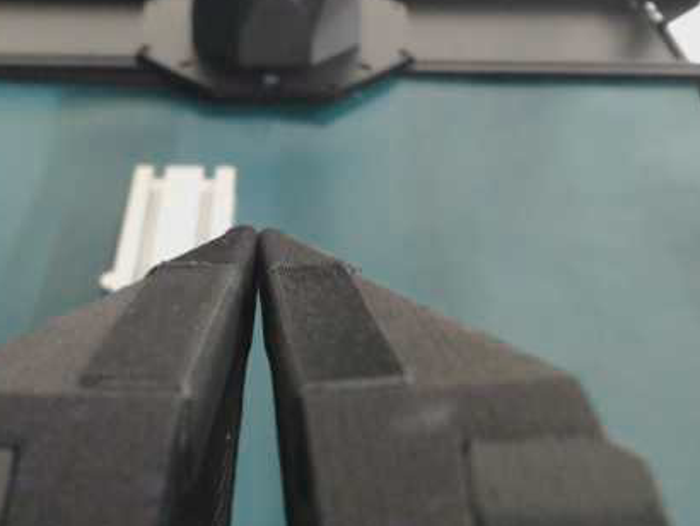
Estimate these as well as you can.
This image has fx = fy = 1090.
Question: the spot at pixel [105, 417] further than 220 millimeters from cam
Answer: no

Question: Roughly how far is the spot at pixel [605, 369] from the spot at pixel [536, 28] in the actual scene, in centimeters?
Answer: 42.2 centimeters

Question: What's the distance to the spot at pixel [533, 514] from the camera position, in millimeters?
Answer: 82 millimeters

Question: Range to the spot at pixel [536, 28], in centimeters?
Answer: 89.9 centimeters

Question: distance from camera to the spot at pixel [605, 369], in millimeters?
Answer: 558 millimeters

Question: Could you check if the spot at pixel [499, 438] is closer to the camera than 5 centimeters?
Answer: no

